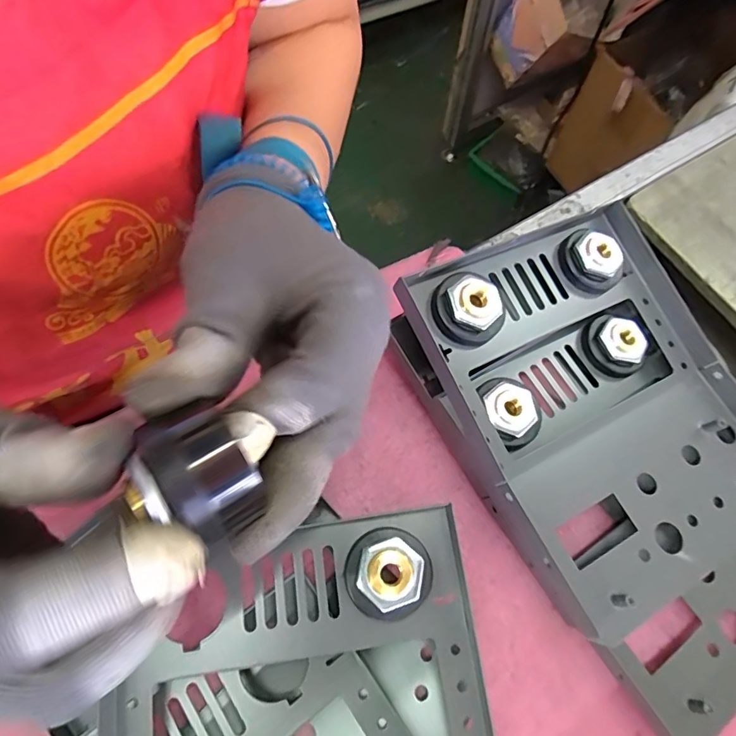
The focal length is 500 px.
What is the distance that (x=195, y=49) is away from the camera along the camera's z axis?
211 millimetres

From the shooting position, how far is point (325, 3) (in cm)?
30.6

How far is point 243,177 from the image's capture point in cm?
20.0

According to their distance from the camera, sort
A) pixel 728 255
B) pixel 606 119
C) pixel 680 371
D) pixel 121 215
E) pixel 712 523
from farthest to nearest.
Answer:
pixel 606 119 → pixel 728 255 → pixel 680 371 → pixel 712 523 → pixel 121 215

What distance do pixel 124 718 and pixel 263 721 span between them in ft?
0.186

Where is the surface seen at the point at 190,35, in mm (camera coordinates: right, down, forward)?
(-74, -138, 208)

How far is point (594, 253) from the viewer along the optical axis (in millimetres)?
276

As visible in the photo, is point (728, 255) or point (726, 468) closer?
point (726, 468)

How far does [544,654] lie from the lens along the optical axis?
9.72 inches

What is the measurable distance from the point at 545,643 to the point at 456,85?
122.4 centimetres

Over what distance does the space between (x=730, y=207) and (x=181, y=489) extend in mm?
435

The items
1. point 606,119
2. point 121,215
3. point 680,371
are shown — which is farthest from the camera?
point 606,119

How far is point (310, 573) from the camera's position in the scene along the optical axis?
223mm

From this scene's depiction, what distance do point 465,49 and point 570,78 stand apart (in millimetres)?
272

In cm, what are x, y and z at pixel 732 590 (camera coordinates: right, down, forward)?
(18.2, 11.1, 24.9)

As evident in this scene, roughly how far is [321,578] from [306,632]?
0.022 m

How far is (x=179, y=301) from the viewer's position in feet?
0.851

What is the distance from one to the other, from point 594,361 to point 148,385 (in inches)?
9.60

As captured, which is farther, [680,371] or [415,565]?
[680,371]

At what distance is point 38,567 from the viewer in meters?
0.106

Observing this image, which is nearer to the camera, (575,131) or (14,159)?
(14,159)

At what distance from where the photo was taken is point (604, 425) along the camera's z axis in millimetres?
273

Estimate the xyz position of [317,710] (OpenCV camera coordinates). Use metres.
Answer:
(-0.023, 0.154, 0.225)
